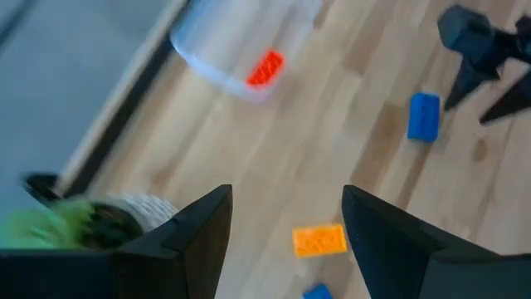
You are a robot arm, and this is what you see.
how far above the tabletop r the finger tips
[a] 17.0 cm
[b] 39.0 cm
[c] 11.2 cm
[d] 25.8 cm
d
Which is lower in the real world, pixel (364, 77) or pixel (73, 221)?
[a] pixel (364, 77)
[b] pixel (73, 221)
a
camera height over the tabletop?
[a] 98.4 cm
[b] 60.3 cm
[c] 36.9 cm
c
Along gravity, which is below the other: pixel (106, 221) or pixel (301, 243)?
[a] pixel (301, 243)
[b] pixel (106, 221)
a
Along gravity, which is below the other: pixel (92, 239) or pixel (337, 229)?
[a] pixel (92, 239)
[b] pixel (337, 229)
b
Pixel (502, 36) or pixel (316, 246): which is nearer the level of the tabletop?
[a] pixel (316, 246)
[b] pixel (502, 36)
a
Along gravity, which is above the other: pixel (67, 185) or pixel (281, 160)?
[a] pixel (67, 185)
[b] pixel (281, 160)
a
